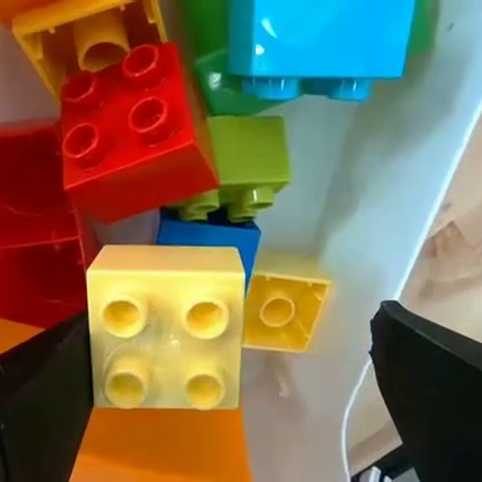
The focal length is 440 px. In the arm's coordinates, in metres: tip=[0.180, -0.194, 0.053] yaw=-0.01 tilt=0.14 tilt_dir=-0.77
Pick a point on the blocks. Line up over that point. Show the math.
Blocks: pixel (165, 328)
Spot straight below the gripper: (235, 320)
Offset right in the image ≈ -0.018 m
Offset up in the image ≈ 0.011 m
Image right, in the arm's axes = (cos(yaw), sin(yaw)) = (cos(-0.01), sin(-0.01)) = (1.000, -0.010)
Image up, in the arm's axes = (-sin(yaw), cos(yaw)) = (0.010, 1.000)
Move = offset right · image right + offset up · image up = -0.018 · (1.000, -0.010) + 0.011 · (0.010, 1.000) = (-0.018, 0.011) m
New position = tip + move = (0.180, -0.194) + (-0.018, 0.011) = (0.162, -0.183) m
Distance to move = √((-0.018)² + 0.011²) = 0.021 m
Lined up already (within 0.02 m)? 0.021 ≥ 0.02, so no
